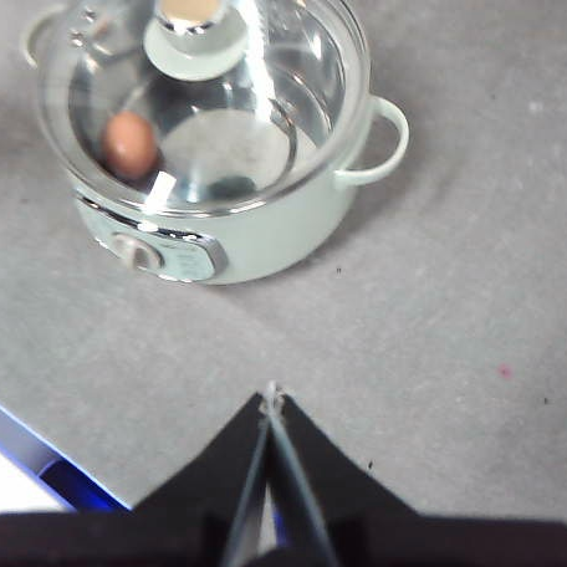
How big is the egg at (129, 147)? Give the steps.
Physical span ≈ 5.4 cm
Opposite edges: (129, 112), (129, 178)
Apparent span = 178 - 112 = 66 px
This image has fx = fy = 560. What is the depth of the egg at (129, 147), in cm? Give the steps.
Distance from the camera = focal length * physical span / apparent span = 560 * 5.4 / 66 = 45.8 cm
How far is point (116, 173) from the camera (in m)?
0.44
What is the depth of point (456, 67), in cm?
55.8
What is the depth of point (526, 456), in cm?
43.1
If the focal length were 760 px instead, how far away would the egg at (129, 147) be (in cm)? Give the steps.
Distance from the camera = focal length * physical span / apparent span = 760 * 5.4 / 66 = 62.2 cm
